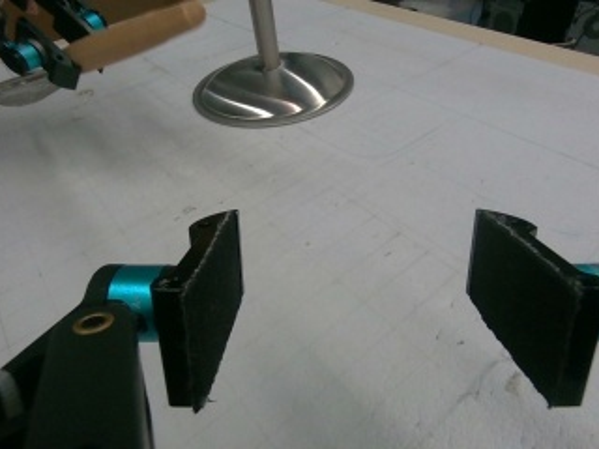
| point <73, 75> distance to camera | 255 mm. |
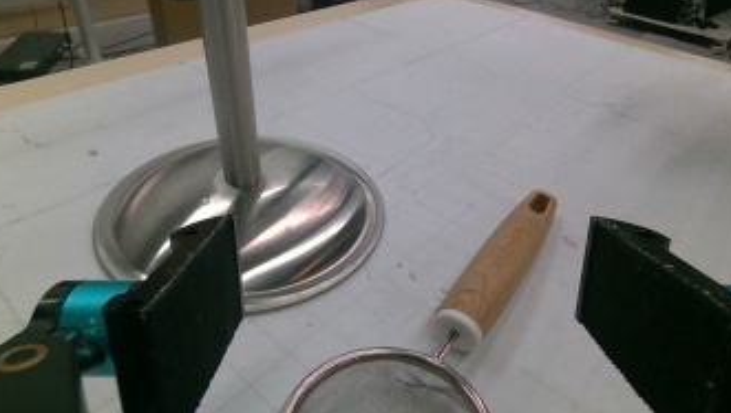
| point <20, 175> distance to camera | 271 mm. |
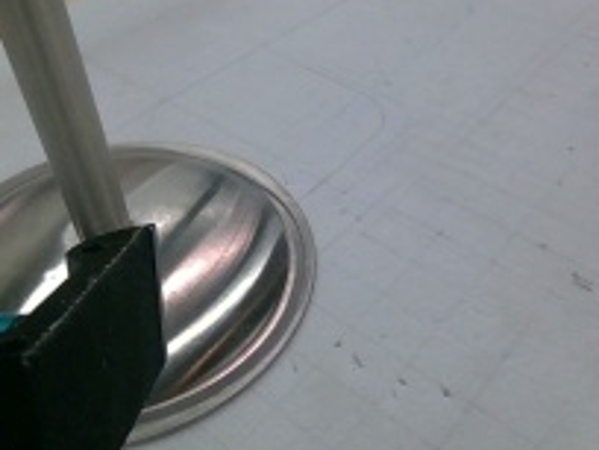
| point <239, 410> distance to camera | 200 mm. |
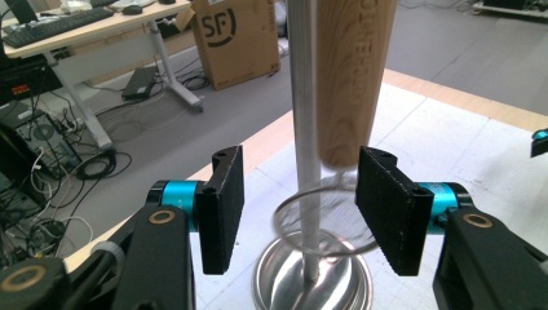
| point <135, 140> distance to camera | 1617 mm. |
